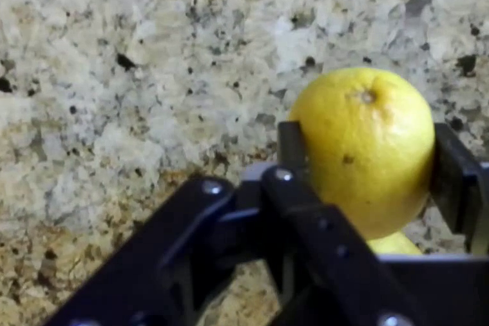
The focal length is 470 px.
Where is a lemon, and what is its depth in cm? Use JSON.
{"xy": [361, 111], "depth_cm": 15.3}
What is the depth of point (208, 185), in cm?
11.7
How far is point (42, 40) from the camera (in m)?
0.25
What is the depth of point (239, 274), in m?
0.26
